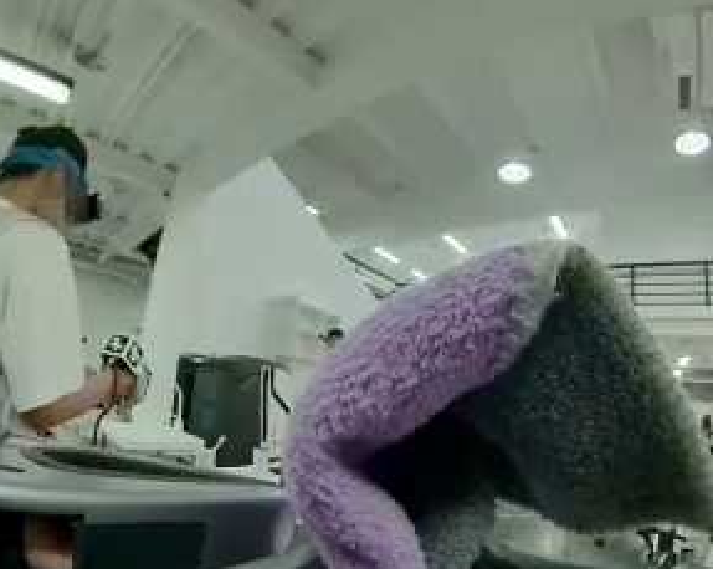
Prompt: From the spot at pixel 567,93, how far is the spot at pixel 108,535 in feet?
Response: 17.3

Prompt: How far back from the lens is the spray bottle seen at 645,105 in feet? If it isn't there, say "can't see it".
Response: can't see it

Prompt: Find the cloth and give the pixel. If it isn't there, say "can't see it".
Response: 440,468

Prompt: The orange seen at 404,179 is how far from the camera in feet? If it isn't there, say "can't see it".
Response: can't see it

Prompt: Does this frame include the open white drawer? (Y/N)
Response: N.

